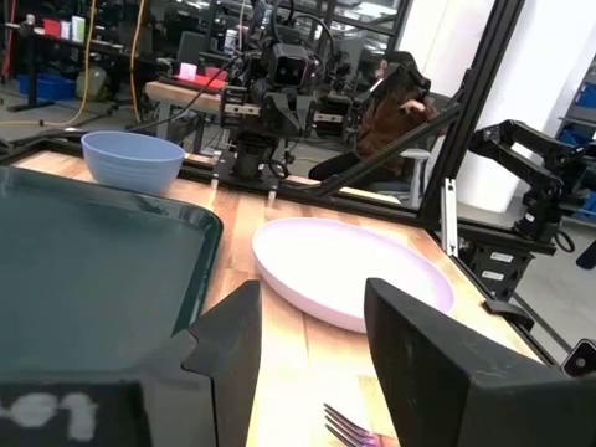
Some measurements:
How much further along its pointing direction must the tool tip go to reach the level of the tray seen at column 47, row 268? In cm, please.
25.8

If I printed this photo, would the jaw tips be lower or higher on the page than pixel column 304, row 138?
lower

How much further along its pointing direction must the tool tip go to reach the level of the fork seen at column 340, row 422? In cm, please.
13.9

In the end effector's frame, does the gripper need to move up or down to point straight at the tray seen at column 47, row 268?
down

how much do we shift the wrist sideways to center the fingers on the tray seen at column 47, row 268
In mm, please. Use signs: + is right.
-240

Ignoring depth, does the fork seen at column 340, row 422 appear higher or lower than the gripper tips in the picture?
lower

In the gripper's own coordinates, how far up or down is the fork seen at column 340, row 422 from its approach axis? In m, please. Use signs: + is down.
+0.188

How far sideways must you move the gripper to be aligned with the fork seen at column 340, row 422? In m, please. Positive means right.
+0.035

